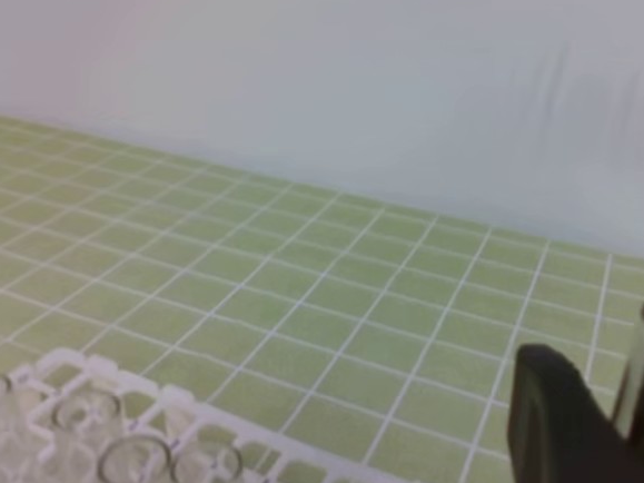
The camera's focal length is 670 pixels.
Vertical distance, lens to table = 10.5 inches
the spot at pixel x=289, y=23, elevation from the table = 5.9 inches
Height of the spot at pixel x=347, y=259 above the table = 0.0 inches
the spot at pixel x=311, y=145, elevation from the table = 1.6 inches
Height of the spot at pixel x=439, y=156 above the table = 2.1 inches
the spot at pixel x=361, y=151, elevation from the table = 1.8 inches
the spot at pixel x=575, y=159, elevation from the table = 2.9 inches
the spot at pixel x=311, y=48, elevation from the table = 5.1 inches
